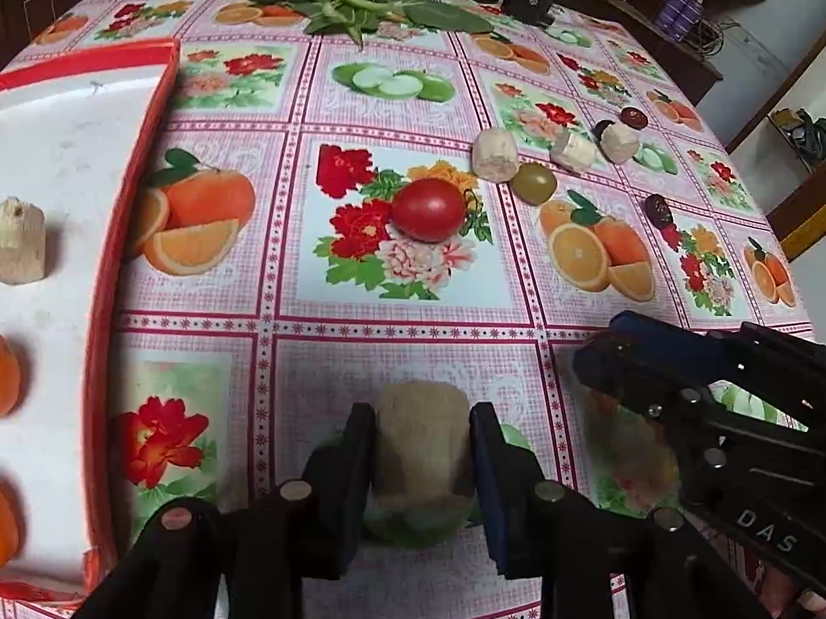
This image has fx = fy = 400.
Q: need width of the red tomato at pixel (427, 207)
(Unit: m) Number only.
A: 0.033
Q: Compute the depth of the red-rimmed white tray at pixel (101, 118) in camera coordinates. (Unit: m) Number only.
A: 0.165
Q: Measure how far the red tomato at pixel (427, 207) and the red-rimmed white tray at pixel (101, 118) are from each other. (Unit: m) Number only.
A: 0.212
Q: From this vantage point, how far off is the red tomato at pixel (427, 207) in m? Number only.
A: 0.169
